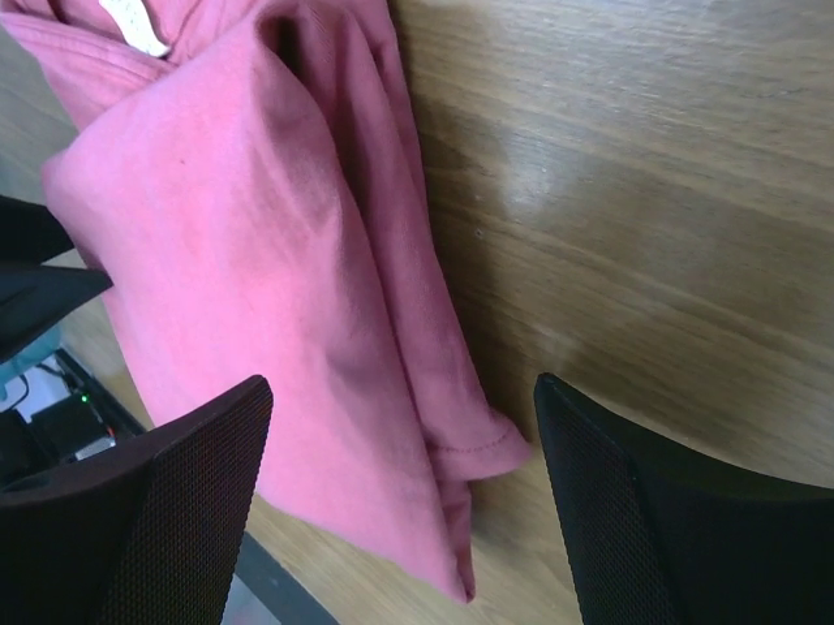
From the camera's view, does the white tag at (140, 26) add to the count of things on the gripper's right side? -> no
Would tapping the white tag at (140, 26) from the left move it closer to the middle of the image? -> yes
